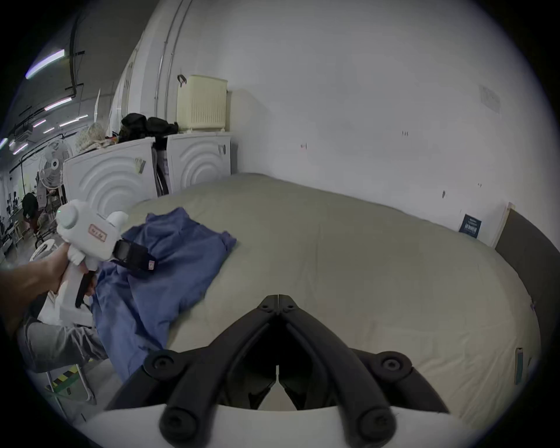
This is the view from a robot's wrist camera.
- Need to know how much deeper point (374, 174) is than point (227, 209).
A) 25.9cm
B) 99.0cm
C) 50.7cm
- A
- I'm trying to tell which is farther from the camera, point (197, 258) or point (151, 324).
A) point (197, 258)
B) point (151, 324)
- A
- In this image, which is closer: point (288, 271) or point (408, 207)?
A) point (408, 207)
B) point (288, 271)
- B
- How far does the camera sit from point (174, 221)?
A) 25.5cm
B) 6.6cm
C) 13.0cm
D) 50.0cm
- D
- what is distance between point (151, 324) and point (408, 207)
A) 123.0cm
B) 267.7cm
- A
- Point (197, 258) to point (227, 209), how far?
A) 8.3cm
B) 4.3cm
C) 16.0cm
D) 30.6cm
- D
